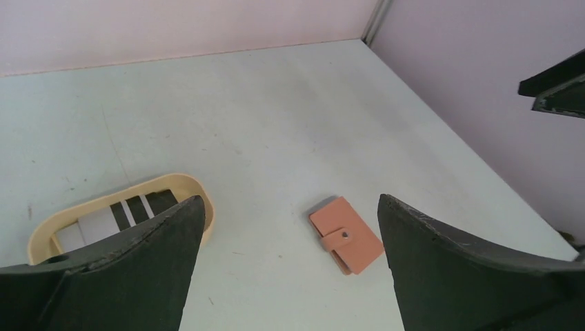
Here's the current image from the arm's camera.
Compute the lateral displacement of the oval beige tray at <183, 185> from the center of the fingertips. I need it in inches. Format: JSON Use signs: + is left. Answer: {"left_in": 5.9}
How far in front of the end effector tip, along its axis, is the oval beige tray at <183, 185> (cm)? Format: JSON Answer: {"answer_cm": 15.9}
